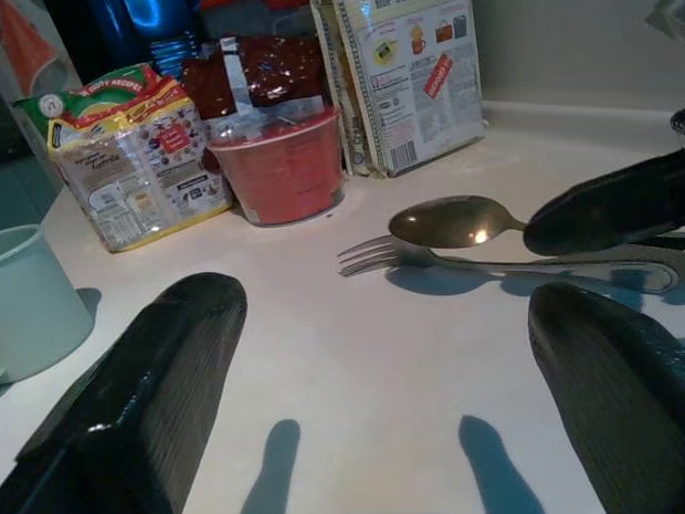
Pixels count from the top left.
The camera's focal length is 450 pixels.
Input: Work out how far the point at (371, 176) is from the camera's viewpoint. (in millimetres) Tell me briefly.
Output: The camera is 477 mm from the point at (371, 176).
Input: Can you measure the point at (188, 281) to the point at (28, 316) (millimetres)? Tell me briefly.
Output: About 255 mm apart.
Input: what depth is the point at (149, 227) at
(in millimetres) Tell me briefly.
Output: It's about 459 mm away.
